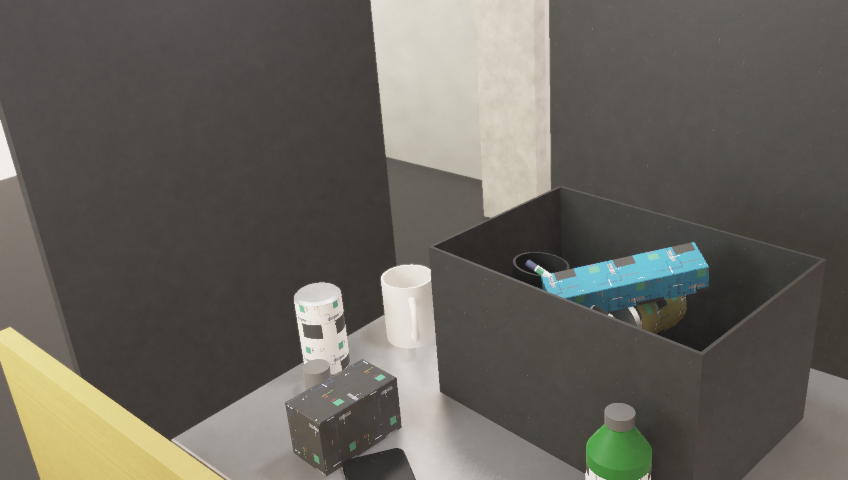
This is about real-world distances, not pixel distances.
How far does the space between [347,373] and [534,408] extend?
0.24 m

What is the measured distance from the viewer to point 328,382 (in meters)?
1.04

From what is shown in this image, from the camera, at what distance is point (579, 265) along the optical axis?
1.22 metres

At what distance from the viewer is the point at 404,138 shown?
465.6 centimetres

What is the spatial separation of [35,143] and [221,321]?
1.408 ft

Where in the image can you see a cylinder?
[315,372]

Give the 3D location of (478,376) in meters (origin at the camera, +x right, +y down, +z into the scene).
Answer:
(0.069, 0.174, 1.059)

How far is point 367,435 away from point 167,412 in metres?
0.47

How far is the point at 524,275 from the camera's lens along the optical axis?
1.03m

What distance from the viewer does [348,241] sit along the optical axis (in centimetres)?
155.7

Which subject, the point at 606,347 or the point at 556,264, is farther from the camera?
the point at 556,264

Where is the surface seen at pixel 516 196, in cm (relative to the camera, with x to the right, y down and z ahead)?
(41.6, -19.6, 374.0)

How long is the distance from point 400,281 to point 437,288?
8.78 inches

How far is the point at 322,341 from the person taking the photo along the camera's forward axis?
1162 millimetres

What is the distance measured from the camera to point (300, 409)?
0.99 m

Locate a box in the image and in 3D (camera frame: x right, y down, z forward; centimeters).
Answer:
(633, 279), at (24.3, 4.6, 96.7)

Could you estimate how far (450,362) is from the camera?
1.09 meters

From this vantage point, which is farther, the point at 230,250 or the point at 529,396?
the point at 230,250

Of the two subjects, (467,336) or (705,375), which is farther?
(467,336)
